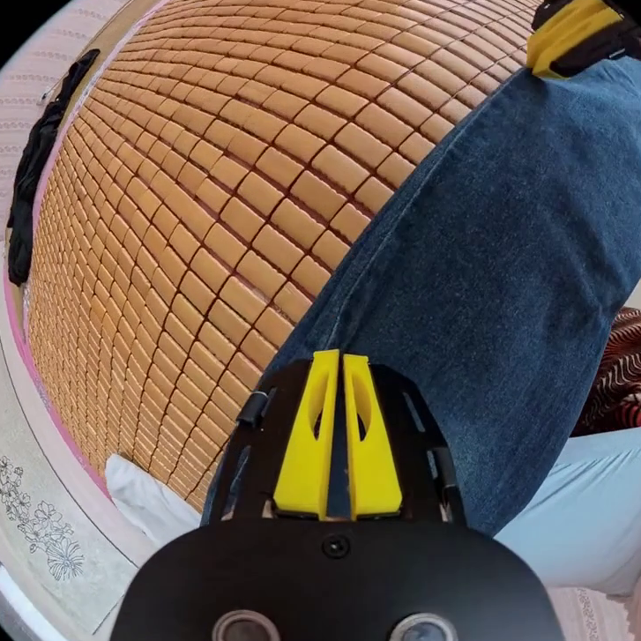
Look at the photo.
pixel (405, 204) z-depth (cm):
17.1
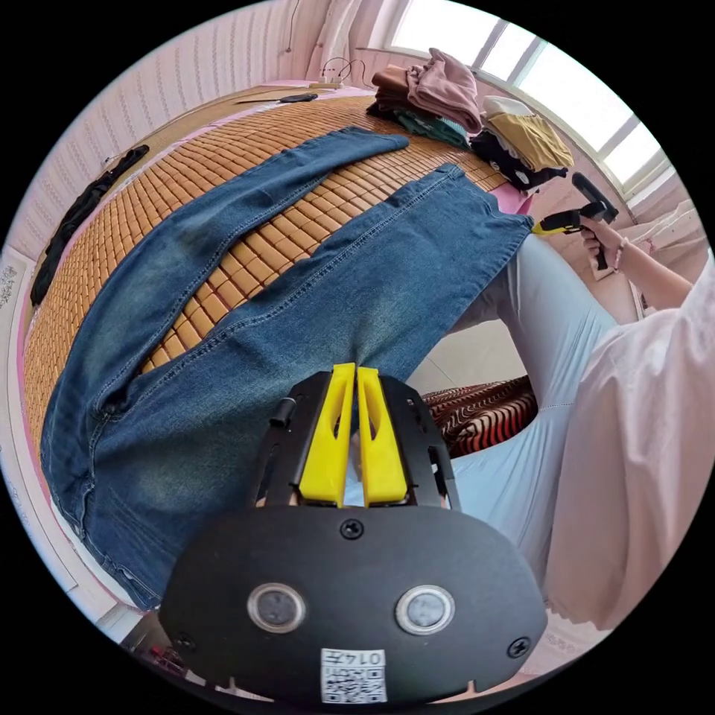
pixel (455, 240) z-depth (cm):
28.9
